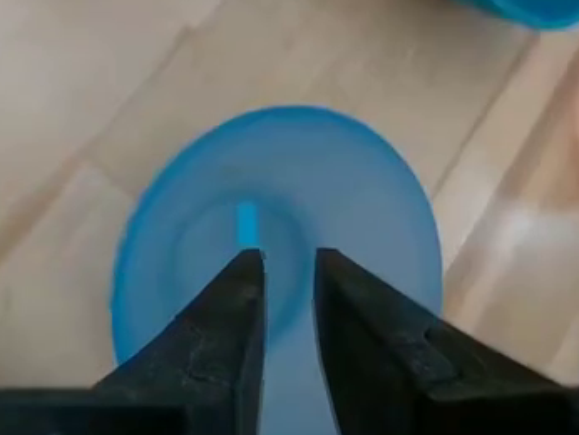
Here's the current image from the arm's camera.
Distance, please: fingertips to the light blue bowl at pixel column 280, row 248. Round it.
Approx. 21 cm.
